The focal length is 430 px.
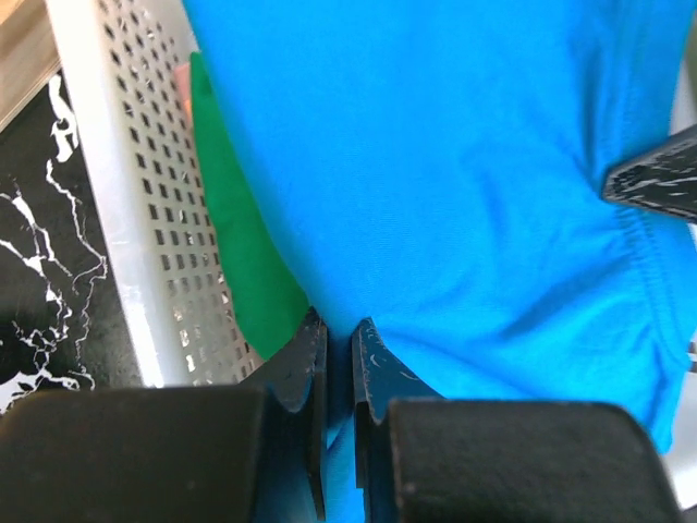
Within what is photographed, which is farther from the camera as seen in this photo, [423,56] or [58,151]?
[58,151]

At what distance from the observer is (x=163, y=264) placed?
164 mm

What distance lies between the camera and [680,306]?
0.638 feet

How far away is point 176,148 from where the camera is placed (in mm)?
200

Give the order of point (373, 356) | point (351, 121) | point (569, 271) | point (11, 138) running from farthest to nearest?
point (11, 138), point (569, 271), point (351, 121), point (373, 356)

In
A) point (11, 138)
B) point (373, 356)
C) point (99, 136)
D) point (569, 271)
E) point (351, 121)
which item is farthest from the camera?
point (11, 138)

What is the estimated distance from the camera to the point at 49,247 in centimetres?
24.0

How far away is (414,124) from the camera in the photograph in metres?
0.180

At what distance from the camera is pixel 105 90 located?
15.2 centimetres

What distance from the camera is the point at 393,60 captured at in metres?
0.178

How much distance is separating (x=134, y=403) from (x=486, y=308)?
0.172 meters

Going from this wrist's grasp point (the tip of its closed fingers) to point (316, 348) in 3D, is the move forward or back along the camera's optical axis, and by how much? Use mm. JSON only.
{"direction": "back", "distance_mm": 46}

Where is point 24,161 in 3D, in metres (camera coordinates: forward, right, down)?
(0.238, -0.185, -0.059)

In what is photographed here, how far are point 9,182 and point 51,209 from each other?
26mm

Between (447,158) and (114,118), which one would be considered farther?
(447,158)

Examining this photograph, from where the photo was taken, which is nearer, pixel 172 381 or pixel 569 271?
pixel 172 381

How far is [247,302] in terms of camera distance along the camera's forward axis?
0.706 feet

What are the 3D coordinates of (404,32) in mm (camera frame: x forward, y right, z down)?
(180, 23, -100)

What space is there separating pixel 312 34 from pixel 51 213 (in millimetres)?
182

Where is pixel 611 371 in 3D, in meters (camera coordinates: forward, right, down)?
(0.198, 0.123, 0.050)

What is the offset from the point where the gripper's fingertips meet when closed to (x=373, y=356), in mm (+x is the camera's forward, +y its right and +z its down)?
(-51, 7, 2)

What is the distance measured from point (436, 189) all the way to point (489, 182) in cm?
2.6

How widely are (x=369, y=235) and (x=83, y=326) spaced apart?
183mm

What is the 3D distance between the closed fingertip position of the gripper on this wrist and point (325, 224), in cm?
4.1

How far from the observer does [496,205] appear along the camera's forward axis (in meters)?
0.188

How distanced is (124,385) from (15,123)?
0.529 ft

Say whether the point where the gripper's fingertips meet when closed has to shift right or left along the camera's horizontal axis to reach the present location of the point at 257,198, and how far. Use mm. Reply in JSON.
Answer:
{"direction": "left", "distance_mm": 36}
